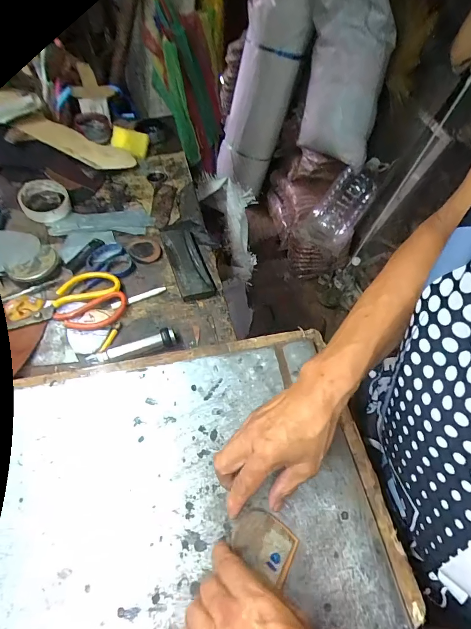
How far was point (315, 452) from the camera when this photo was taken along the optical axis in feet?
1.051

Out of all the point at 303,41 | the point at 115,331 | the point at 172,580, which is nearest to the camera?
the point at 172,580

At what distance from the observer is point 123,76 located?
1.115m

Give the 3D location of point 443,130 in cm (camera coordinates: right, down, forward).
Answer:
(76.8, -68.0, 128.9)

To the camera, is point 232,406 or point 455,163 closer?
point 232,406

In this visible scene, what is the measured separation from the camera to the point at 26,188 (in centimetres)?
65.9

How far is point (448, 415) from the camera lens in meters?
0.251

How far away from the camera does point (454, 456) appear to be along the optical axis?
0.256 m

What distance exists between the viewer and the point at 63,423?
407 millimetres

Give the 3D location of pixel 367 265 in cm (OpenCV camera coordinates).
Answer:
(66.6, -24.6, 175.9)

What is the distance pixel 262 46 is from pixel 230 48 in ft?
1.507

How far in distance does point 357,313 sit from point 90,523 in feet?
1.134

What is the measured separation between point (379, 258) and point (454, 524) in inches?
62.71

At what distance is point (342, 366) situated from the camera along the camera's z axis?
0.336m

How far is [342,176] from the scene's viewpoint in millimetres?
1529

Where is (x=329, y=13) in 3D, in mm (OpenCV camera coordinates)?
(371, -1183, 1372)

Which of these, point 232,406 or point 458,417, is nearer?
point 458,417

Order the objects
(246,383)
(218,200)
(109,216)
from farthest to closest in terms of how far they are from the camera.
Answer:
(218,200) → (109,216) → (246,383)

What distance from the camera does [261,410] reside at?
34.7 centimetres

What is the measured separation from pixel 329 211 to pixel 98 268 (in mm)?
1273

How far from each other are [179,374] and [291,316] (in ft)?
4.295

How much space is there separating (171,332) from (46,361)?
173mm
